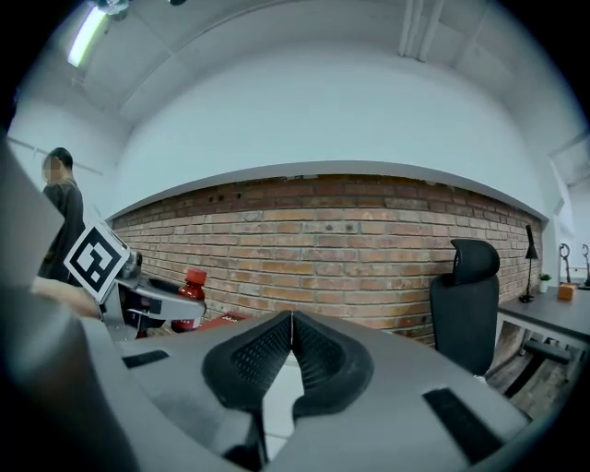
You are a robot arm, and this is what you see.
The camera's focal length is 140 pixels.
Locate a bottle and estimate the distance from the camera (inches). 192,289, 7 inches
